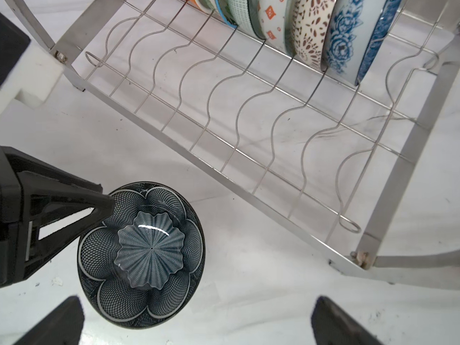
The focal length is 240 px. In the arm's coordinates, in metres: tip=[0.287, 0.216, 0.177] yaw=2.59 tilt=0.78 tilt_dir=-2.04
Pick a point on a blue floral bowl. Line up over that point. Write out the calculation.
Blue floral bowl: at (139, 254)
Going straight down, the gripper lands at: (204, 277)
Offset right in the picture ≈ -0.058 m
Offset up in the picture ≈ 0.021 m
Picture right, in the arm's axes = (cos(yaw), sin(yaw)) = (cos(2.59), sin(2.59)) = (-0.852, 0.524)
Picture up, in the arm's axes = (-sin(yaw), cos(yaw)) = (-0.524, -0.852)
Move = offset right × picture right + offset up × picture up = -0.058 × (-0.852, 0.524) + 0.021 × (-0.524, -0.852) = (0.038, -0.048) m
Target = tip + move = (0.287, 0.216) + (0.038, -0.048) = (0.325, 0.168) m
Distance to move = √(0.038² + (-0.048)²) = 0.061 m
Lined up before the move (within 0.02 m)? 0.061 ≥ 0.02, so no
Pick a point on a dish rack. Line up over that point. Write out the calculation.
Dish rack: at (310, 144)
Going straight down, the gripper lands at: (204, 277)
Offset right in the picture ≈ 0.127 m
Offset up in the picture ≈ 0.136 m
Picture right, in the arm's axes = (cos(yaw), sin(yaw)) = (cos(2.59), sin(2.59)) = (-0.852, 0.524)
Picture up, in the arm's axes = (-sin(yaw), cos(yaw)) = (-0.524, -0.852)
Move = offset right × picture right + offset up × picture up = 0.127 × (-0.852, 0.524) + 0.136 × (-0.524, -0.852) = (-0.179, -0.049) m
Target = tip + move = (0.287, 0.216) + (-0.179, -0.049) = (0.108, 0.167) m
Distance to move = √((-0.179)² + (-0.049)²) = 0.186 m
Lined up before the move (within 0.02 m)? 0.186 ≥ 0.02, so no
